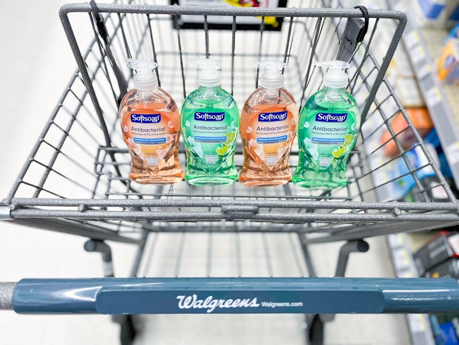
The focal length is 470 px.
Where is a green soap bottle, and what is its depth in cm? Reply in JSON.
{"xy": [210, 129], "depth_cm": 66.9}
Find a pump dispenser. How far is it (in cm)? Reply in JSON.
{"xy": [327, 131], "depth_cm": 68.0}
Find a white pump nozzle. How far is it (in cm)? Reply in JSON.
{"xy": [335, 73], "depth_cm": 64.8}
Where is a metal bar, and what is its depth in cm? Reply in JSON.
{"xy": [226, 12], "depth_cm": 58.5}
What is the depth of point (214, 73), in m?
0.630
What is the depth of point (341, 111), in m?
0.673
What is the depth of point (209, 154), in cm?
69.0
